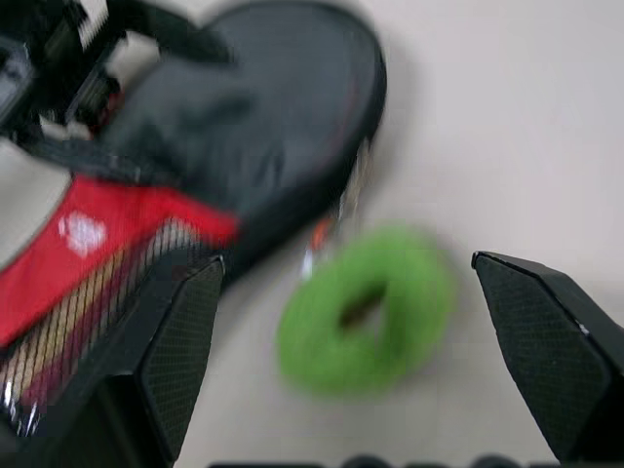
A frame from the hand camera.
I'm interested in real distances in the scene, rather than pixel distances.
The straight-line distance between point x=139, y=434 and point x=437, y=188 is 6.1 inches.
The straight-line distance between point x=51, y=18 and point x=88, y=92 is 1.5 inches.
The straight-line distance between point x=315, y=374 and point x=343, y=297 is 1.2 inches.
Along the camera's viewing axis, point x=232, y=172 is 7.6 inches out.
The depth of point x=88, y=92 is 8.2 inches.
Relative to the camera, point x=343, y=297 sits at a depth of 6.1 inches.
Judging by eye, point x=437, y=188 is 7.0 inches from the camera.
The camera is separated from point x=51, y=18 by 7.0 inches.
